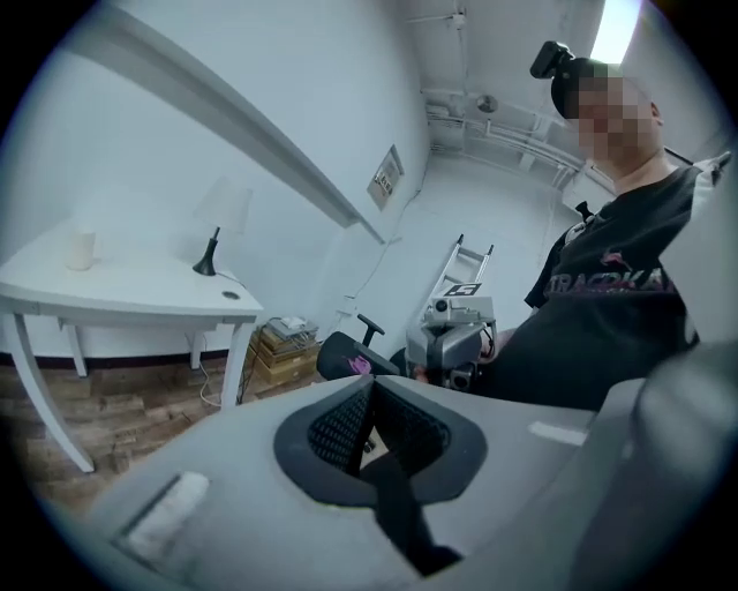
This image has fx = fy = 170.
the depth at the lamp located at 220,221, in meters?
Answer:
0.460 m
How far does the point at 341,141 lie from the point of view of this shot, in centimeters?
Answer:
92.4 cm
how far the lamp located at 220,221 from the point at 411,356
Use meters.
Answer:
0.692 m
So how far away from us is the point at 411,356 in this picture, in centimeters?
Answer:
17.1 cm
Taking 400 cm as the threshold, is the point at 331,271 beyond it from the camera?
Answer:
no
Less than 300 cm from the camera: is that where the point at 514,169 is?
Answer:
yes
